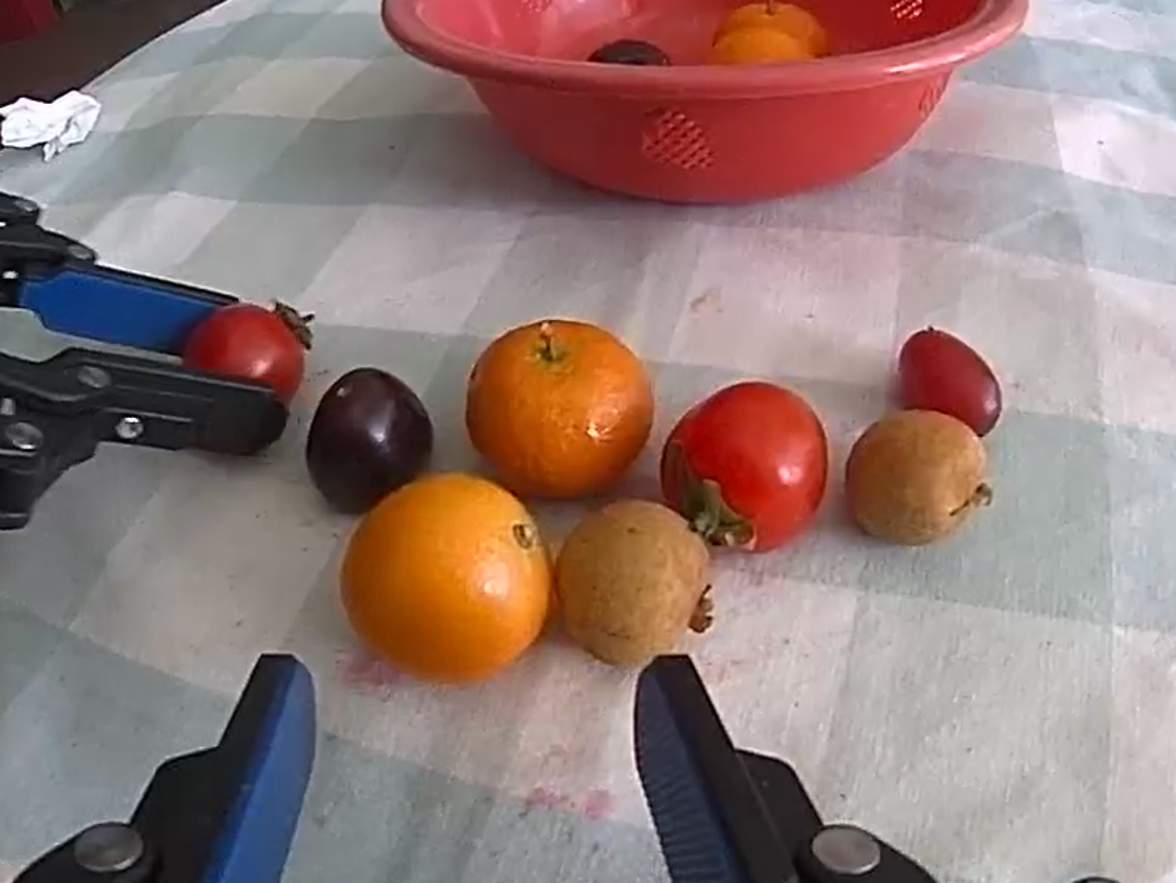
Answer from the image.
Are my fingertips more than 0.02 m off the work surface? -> yes
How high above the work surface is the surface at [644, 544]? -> It's 0.02 m up.
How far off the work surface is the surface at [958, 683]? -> It's 0.00 m up.
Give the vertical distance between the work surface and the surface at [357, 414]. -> Its height is 0.02 m.
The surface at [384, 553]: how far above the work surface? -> Its height is 0.03 m.
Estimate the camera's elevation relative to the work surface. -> The camera is at 0.15 m.
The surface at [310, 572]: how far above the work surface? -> It's 0.00 m up.
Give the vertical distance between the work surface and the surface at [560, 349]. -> Its height is 0.03 m.
